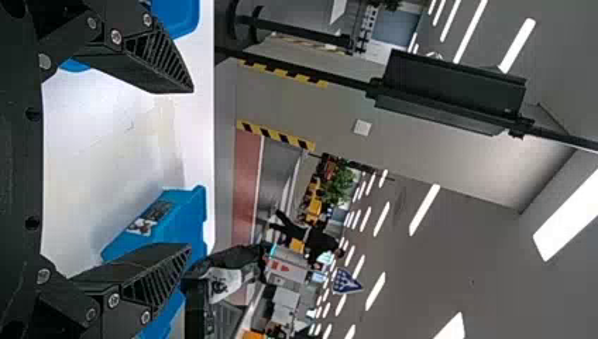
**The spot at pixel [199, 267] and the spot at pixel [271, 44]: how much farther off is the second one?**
8.2ft

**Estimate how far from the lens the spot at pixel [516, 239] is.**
8.5ft

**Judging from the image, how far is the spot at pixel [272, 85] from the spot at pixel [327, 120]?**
1.8ft

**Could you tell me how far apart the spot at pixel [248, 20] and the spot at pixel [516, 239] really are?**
9.4ft

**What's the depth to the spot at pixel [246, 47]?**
8.9ft

